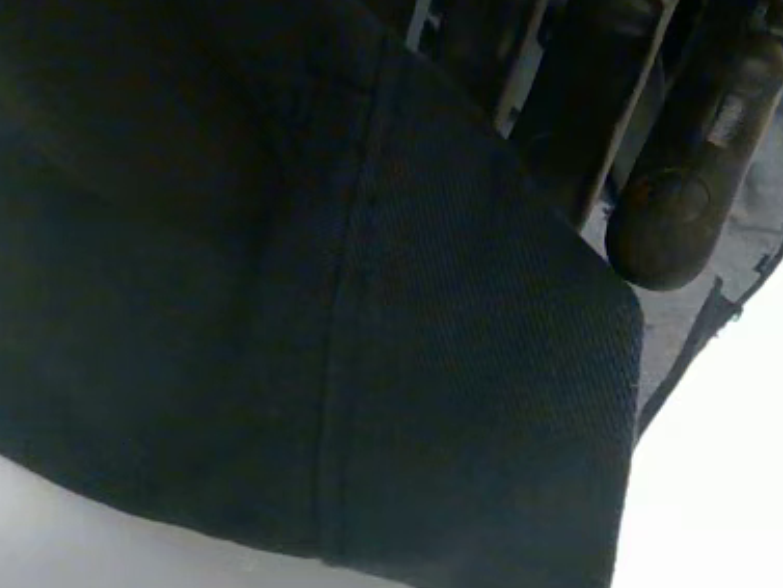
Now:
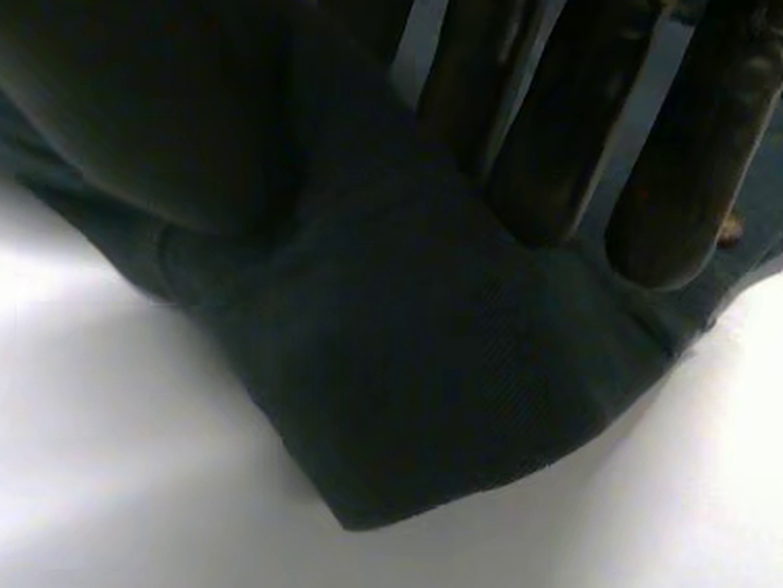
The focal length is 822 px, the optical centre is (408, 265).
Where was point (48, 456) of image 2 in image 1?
out of view
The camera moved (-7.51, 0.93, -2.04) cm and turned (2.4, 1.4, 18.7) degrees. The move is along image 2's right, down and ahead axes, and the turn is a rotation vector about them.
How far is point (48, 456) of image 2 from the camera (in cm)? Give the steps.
In image 1: out of view, so can't triangulate
Depth by eye: about 11.8 cm
